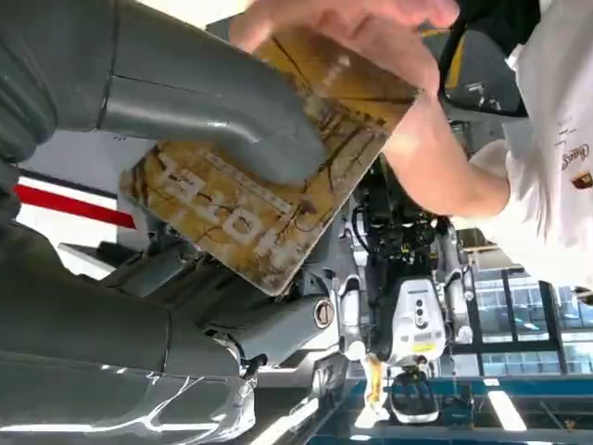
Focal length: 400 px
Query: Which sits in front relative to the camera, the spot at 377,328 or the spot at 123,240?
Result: That would be the spot at 123,240.
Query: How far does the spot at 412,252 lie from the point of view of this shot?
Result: Roughly 1.99 m.
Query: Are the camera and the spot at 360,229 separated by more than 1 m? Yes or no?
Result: Yes
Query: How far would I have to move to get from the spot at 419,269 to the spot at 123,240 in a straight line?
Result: My estimate is 1.36 m.
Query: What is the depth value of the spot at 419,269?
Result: 1.98 m, roughly.
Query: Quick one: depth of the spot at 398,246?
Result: Roughly 1.97 m from the viewpoint.
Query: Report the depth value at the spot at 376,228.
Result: Estimated at 1.99 m.
